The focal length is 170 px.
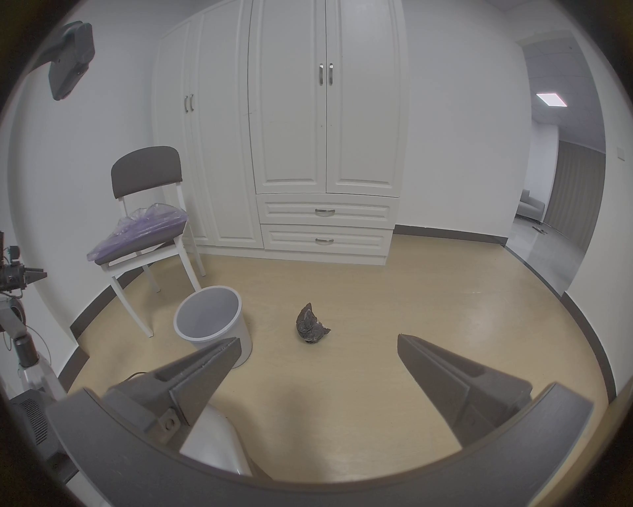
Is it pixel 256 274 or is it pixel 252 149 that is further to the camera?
pixel 256 274

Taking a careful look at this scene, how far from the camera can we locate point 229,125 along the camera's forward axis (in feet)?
2.372

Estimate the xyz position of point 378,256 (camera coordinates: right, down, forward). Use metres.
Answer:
(0.387, 0.014, 1.038)

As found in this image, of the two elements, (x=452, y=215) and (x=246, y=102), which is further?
(x=452, y=215)

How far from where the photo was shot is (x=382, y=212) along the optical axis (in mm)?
881

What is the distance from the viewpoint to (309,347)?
60.6 cm

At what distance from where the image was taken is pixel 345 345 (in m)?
0.612

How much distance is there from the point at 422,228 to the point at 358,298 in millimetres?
1093

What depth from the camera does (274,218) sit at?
98.0 cm

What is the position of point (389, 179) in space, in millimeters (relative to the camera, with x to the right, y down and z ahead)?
(373, -381, 793)

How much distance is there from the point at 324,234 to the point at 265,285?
44.4cm

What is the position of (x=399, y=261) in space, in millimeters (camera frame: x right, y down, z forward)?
(571, 50, 1120)

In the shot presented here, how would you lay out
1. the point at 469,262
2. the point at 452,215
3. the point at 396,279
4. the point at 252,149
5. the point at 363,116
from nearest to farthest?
1. the point at 363,116
2. the point at 252,149
3. the point at 396,279
4. the point at 469,262
5. the point at 452,215

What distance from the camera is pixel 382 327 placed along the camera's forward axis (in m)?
0.675

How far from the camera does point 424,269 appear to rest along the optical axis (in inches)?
40.52

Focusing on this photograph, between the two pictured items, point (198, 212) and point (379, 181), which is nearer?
point (379, 181)

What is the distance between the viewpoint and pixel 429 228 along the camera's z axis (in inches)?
56.36

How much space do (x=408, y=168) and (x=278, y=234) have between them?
45.64 inches

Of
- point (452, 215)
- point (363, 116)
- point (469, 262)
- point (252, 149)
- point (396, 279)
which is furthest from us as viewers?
point (452, 215)

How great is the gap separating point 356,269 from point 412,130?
1173 millimetres

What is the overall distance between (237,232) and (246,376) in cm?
85.6

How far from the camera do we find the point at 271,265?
3.568ft

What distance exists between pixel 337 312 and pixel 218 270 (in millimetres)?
812
